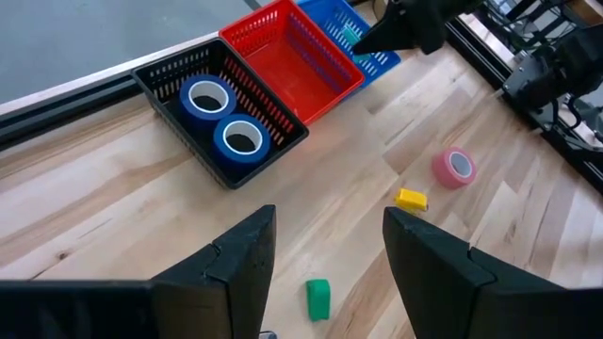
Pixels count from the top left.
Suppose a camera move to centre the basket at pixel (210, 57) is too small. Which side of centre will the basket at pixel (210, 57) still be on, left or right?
Left
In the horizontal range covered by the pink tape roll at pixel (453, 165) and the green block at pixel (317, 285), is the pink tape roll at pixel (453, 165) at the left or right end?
Right
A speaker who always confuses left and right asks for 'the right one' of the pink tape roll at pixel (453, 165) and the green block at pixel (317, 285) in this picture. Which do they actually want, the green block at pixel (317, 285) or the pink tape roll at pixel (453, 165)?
The green block
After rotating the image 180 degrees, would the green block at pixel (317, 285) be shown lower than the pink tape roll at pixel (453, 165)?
No
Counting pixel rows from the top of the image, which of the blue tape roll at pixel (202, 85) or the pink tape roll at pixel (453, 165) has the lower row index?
The blue tape roll
